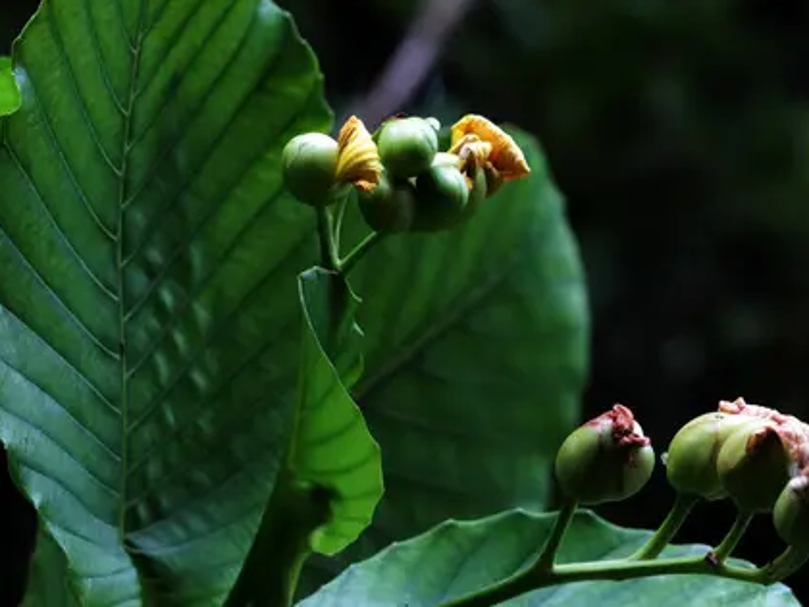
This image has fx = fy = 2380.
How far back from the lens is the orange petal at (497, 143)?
61.3 centimetres

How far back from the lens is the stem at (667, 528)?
57.1 centimetres

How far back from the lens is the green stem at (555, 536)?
57.1 centimetres

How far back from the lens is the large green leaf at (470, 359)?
74.1 centimetres

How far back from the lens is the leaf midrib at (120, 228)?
61.3 centimetres

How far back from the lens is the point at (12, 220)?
59.4 centimetres

